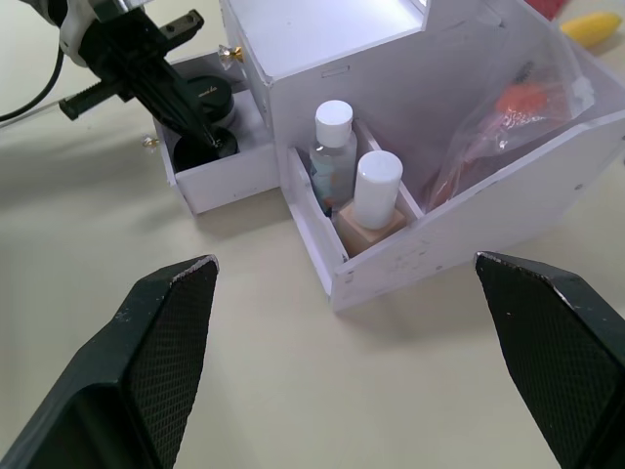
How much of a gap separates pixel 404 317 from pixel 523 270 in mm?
224

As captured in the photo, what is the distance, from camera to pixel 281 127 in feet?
0.950

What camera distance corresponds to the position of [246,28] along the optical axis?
28.3cm

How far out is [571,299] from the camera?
0.069m

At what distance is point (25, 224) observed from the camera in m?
0.339

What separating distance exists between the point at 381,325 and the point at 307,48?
0.211 metres

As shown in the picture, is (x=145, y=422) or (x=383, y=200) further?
(x=383, y=200)

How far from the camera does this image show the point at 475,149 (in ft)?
0.880

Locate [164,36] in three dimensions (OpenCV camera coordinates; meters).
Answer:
(-0.112, -0.147, 0.283)

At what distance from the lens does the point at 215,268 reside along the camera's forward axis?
10.3 centimetres

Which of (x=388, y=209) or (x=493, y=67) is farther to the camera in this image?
(x=493, y=67)

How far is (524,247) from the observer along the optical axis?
328 millimetres

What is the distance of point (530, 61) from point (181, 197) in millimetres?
282

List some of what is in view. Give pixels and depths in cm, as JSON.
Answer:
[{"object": "open drawer", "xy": [210, 176], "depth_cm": 31.3}]

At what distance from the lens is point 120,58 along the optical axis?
0.889 ft

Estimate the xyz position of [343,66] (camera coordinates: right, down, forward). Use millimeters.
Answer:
(20, -115, 265)

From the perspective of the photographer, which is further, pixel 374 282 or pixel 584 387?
pixel 374 282

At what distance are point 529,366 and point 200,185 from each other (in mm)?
283
